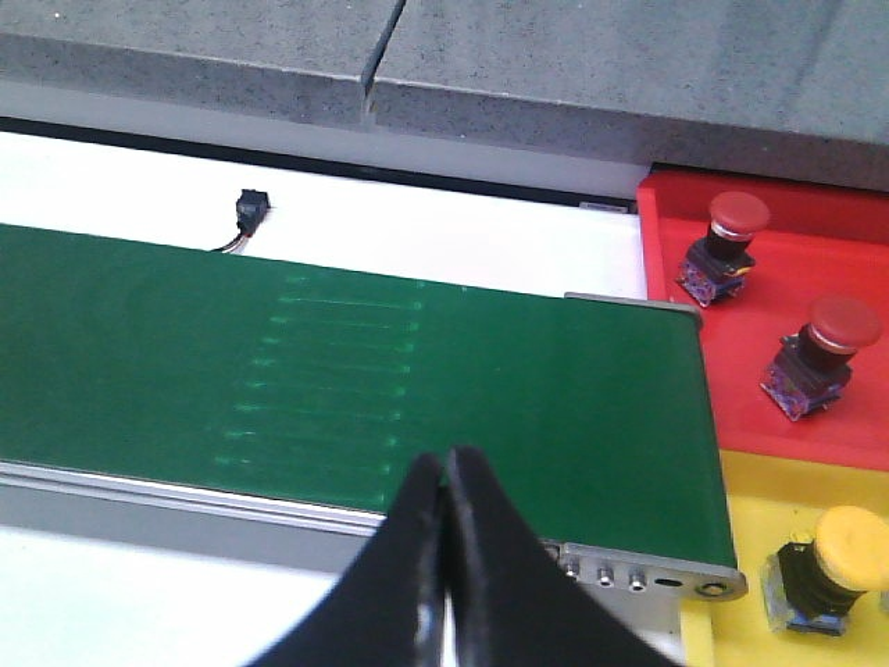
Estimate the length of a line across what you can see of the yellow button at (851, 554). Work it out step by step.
Actual size: about 3.6 cm
Endpoints: (851, 506), (851, 589)
Apparent size = 589 - 506 = 83 px
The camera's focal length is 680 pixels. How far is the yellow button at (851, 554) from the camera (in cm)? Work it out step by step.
Distance = focal length * actual size / apparent size = 680 * 3.6 / 83 = 29.5 cm
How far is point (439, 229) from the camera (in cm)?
53.5
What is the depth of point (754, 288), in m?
0.51
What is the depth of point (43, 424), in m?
0.32
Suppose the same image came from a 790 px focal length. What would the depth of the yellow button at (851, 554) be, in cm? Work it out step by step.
Distance = focal length * actual size / apparent size = 790 * 3.6 / 83 = 34.3 cm
